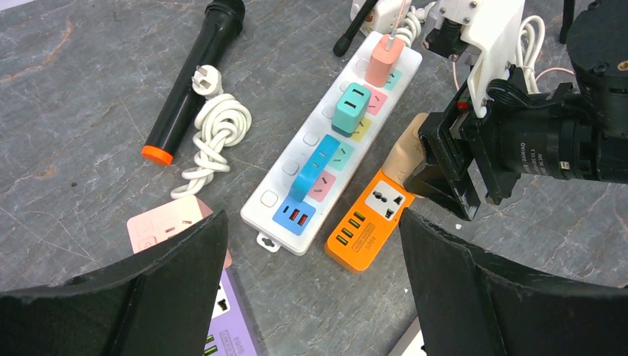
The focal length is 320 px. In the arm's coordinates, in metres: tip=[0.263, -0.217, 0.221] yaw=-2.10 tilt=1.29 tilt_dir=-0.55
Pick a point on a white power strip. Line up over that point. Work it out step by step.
White power strip: at (280, 185)
Where the gripper would land: (307, 274)
Offset right in the image ~ -0.029 m
Offset up in the image ~ 0.087 m
Image right, in the arm's axes = (cos(yaw), sin(yaw)) = (cos(-2.10), sin(-2.10)) = (-0.505, -0.863)
Image up, in the arm's axes = (-sin(yaw), cos(yaw)) = (0.863, -0.505)
Move = offset right * image right + offset up * image up = -0.029 * (-0.505, -0.863) + 0.087 * (0.863, -0.505) = (0.090, -0.019) m
New position = tip + move = (0.263, -0.217) + (0.090, -0.019) = (0.353, -0.236) m
Distance to move = sqrt(0.090**2 + (-0.019)**2) = 0.092 m
Lined up already (within 0.02 m)? 0.092 >= 0.02, so no
